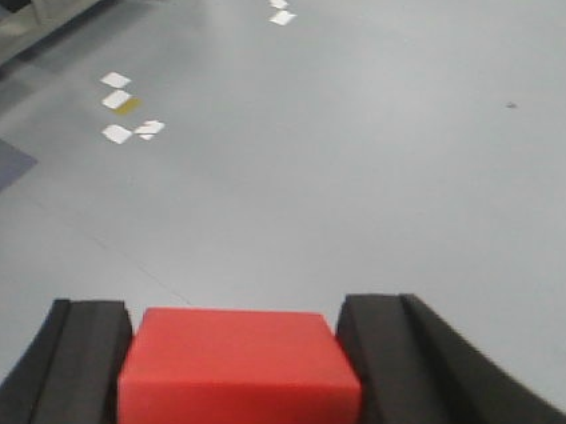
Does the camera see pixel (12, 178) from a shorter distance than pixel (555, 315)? no
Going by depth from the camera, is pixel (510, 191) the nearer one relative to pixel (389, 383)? no
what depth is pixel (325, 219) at 1.44 m
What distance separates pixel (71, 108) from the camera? 1.67 m
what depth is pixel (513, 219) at 1.45 m
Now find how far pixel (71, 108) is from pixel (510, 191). 1.08 m
